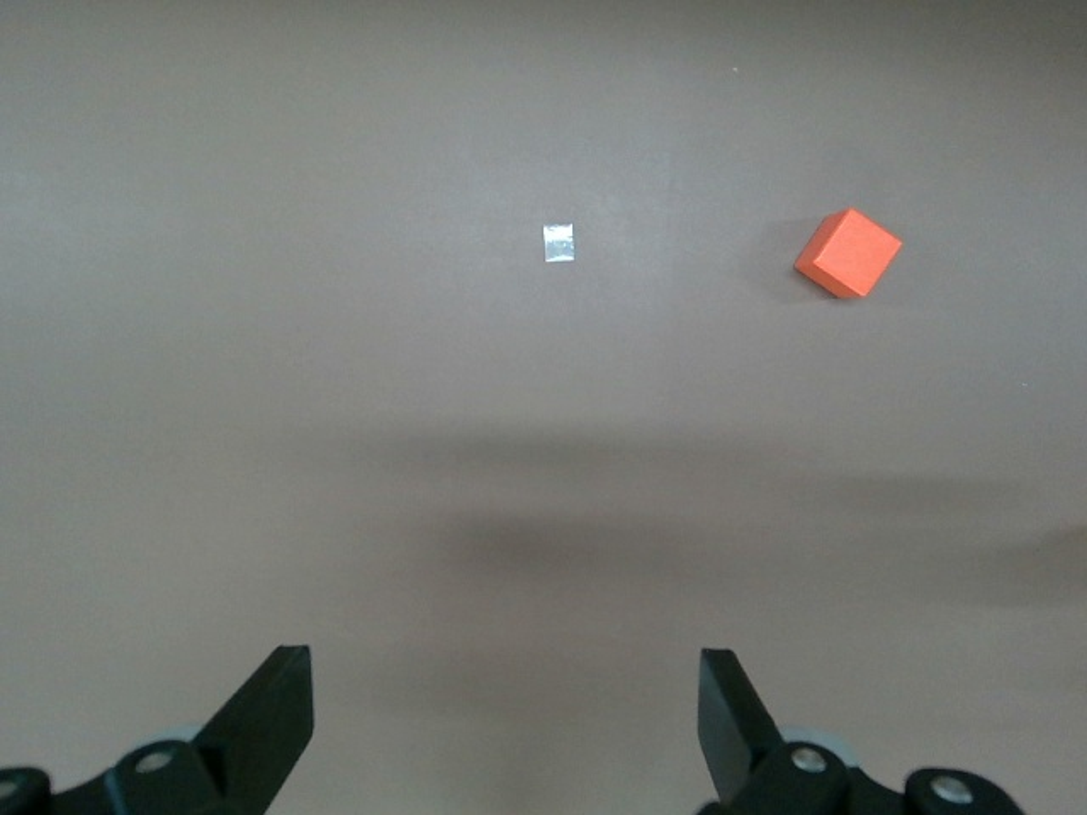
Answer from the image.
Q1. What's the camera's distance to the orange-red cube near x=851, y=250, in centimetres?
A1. I'd say 49.5 centimetres.

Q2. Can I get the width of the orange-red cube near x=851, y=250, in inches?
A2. Maybe 2.4 inches.

